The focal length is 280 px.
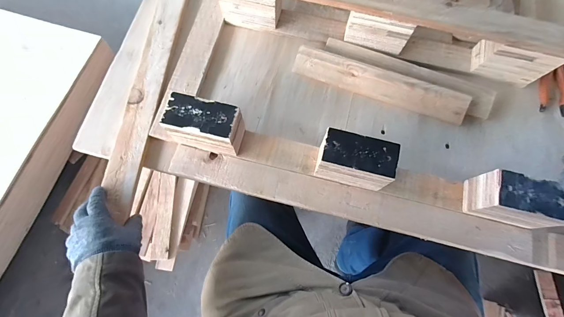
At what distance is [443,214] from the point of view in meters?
0.497

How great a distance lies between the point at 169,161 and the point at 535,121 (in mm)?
728

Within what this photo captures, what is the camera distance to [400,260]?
1.811 feet

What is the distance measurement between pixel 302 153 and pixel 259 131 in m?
0.097

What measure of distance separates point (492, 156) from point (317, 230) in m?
0.659

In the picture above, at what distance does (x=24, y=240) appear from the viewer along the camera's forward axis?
91.9 centimetres

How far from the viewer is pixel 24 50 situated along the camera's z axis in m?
1.001

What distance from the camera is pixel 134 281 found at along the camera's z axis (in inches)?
16.49

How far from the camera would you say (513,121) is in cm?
56.2

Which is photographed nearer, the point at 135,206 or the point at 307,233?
the point at 135,206

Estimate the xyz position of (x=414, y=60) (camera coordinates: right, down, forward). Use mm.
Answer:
(280, -208, 594)

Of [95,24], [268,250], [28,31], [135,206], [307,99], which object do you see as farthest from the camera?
[95,24]

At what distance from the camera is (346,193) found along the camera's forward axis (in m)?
0.507

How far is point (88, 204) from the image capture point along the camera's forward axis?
462mm

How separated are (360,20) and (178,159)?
0.429m

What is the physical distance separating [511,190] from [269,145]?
39.2 centimetres

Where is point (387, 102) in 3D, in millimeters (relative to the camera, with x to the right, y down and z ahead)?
(211, -113, 562)

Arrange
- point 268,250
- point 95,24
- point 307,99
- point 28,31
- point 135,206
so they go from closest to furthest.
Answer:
point 268,250
point 307,99
point 135,206
point 28,31
point 95,24

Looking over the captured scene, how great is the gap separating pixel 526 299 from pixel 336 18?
4.041 ft

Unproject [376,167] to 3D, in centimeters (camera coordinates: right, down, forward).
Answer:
(14.5, 1.3, 42.8)

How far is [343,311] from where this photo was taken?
1.030 ft

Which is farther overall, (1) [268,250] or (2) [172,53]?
(2) [172,53]

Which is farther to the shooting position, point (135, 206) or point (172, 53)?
point (135, 206)
